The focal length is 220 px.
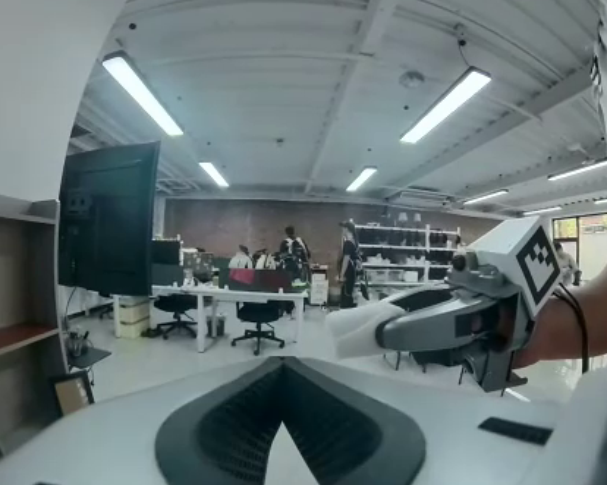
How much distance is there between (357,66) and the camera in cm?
151.7

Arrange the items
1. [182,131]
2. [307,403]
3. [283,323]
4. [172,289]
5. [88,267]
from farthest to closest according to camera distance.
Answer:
[283,323]
[172,289]
[182,131]
[88,267]
[307,403]

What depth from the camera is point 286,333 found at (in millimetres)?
3154

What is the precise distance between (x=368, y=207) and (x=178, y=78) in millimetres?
4172

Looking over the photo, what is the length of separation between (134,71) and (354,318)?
6.544 feet

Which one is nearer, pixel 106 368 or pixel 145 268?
pixel 145 268

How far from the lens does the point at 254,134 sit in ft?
9.721

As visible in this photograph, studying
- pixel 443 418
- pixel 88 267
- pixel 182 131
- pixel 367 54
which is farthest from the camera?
pixel 182 131

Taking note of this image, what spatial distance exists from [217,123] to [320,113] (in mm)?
1373

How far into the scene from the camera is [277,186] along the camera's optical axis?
4580 mm

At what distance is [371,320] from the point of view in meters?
0.181

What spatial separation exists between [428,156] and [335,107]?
6.943ft

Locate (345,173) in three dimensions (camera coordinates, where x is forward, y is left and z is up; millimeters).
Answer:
(4351, -855, 1387)

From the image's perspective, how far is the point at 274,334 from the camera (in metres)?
3.020

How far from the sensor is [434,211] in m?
4.838

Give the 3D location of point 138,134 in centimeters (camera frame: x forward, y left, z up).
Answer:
(252.0, 237.7, 163.5)

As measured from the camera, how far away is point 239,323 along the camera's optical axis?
3366 mm

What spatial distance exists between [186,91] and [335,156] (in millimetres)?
2493

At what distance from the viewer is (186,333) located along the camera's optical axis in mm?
2738

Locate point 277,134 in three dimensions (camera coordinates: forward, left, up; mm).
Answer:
(3007, 347, 1585)

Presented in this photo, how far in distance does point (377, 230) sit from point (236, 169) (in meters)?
3.200

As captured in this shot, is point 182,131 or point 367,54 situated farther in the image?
point 182,131

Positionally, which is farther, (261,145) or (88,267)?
(261,145)
